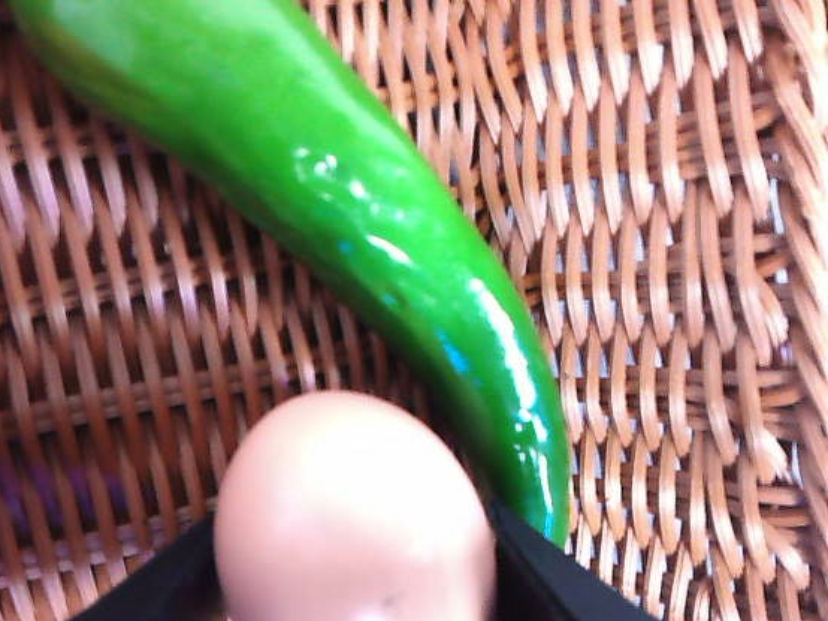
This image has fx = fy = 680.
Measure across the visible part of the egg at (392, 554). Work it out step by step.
Physical size ≈ 4.0 cm
Edge pixels: (215, 554), (493, 554)
Apparent size = 493 - 215 = 278 px
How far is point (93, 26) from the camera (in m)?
0.08
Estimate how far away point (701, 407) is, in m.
0.12
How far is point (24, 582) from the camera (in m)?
0.12
